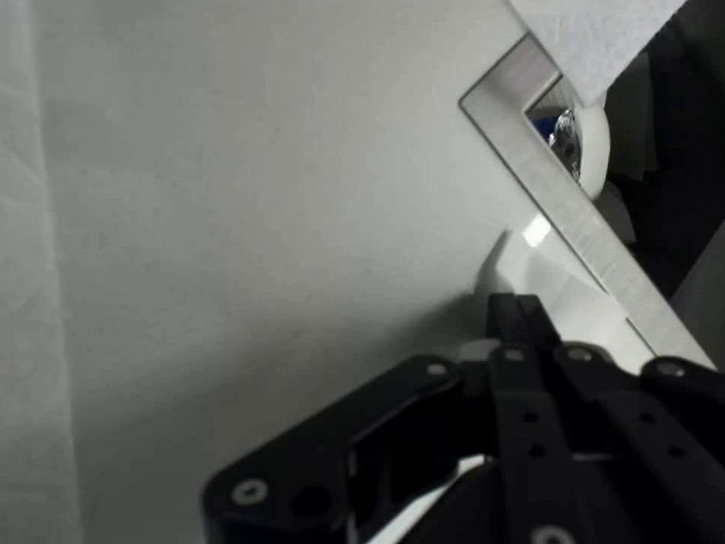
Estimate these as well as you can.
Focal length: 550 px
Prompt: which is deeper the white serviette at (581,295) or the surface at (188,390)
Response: Looks like the white serviette at (581,295).

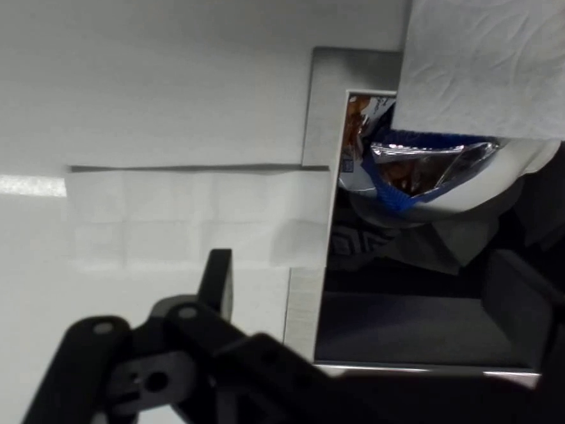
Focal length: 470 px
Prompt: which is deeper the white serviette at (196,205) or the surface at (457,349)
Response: Looks like the surface at (457,349).

